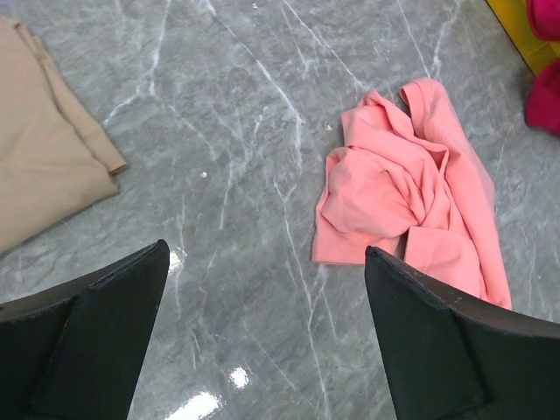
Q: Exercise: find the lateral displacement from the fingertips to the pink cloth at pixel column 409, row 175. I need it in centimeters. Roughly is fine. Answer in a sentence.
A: With respect to the gripper tips, the lateral displacement of the pink cloth at pixel column 409, row 175 is 15 centimeters right.
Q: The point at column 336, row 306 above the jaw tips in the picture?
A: No.
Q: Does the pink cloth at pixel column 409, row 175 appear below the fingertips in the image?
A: No.
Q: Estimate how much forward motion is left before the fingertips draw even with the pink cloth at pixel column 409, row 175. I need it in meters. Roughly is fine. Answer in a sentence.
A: The remaining forward travel before the fingers are even with the pink cloth at pixel column 409, row 175 is 0.21 meters.
